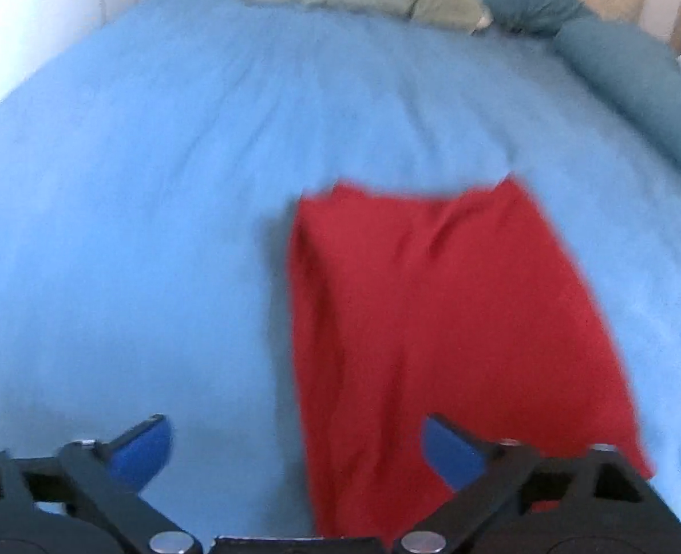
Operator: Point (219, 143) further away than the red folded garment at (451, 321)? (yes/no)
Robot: yes
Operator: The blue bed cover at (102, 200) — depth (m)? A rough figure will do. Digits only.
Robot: 0.30
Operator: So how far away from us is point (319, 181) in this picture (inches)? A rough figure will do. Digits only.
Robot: 14
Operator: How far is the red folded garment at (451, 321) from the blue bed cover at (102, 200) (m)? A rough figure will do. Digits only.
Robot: 0.28
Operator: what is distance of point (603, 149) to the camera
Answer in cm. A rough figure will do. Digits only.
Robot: 57
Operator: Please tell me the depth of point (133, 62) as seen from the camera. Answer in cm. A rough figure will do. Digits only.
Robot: 50
